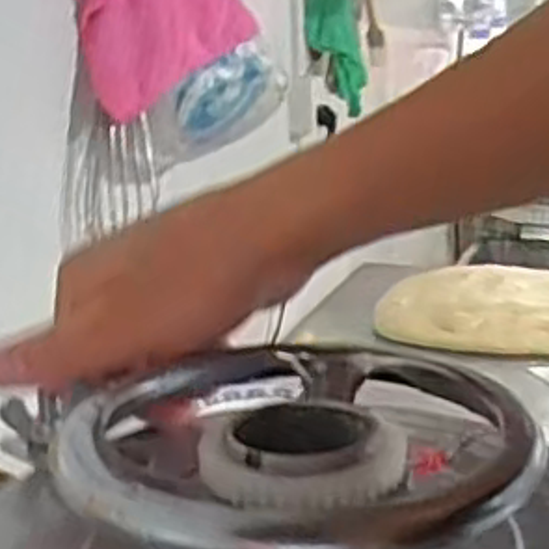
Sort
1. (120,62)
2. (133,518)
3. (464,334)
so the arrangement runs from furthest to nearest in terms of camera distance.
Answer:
(464,334)
(120,62)
(133,518)

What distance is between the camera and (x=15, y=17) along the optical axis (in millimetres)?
1329

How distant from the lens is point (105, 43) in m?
1.08

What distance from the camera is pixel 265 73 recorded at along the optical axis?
120.0cm

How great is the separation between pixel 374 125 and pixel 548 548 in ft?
0.52

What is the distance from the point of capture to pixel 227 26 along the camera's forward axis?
1.14 metres

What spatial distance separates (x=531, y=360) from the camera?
163.2cm

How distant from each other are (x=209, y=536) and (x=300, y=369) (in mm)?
133

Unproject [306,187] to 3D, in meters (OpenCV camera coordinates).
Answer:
(0.012, -0.031, 0.383)

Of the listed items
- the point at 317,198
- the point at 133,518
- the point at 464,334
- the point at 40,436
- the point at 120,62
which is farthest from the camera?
the point at 464,334

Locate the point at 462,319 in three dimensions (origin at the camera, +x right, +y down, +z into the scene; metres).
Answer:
(0.308, 0.073, 1.692)

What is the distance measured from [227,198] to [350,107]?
1.44 meters

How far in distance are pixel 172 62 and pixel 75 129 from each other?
0.395ft

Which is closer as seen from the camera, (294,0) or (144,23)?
(144,23)

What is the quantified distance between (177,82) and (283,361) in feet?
2.50

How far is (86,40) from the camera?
1.08 meters

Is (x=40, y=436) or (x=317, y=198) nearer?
(x=317, y=198)

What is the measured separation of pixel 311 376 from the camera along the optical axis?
1.306 feet

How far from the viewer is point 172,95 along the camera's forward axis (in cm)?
111.9

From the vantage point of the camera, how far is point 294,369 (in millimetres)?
402

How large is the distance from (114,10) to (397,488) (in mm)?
849

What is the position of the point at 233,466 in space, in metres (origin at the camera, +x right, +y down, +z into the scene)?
(-0.012, 0.059, 0.322)
